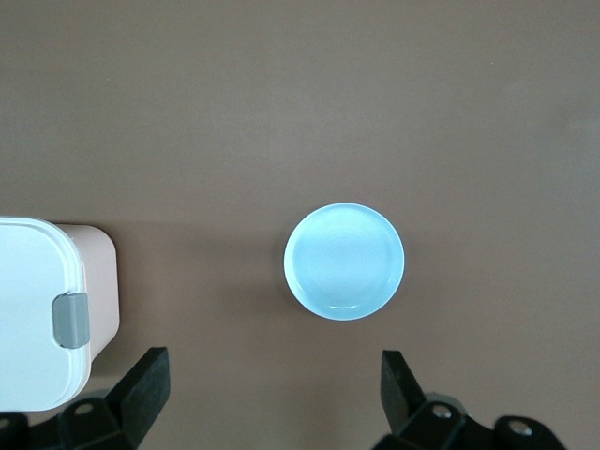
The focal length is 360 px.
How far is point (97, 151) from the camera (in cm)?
55.7
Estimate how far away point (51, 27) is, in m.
0.54
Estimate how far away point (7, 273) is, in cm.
42.5
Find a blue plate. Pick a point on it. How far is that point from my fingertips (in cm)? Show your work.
Where the fingertips would meet: at (278, 358), depth: about 16.4 cm
Blue plate: at (343, 261), depth: about 57.3 cm
Ahead = object depth - fingertip depth = 57.3 - 16.4 = 40.9 cm
Right of the fingertips: about 7.6 cm
Down from the fingertips: about -0.5 cm
Straight-line distance = sqrt(ahead^2 + right^2 + down^2) = sqrt(40.9^2 + 7.6^2 + (-0.5)^2) = 41.6 cm
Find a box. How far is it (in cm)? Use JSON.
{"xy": [41, 309], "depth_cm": 42.9}
